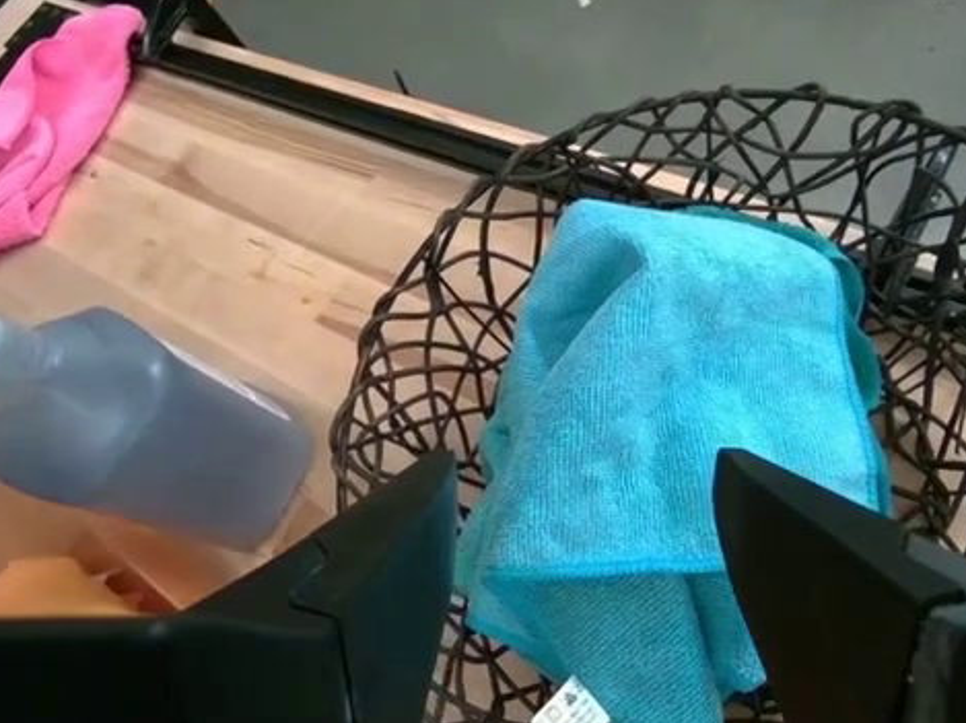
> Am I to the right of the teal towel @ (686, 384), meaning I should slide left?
Nope
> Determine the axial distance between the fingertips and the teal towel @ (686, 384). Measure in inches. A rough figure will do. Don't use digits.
Five inches
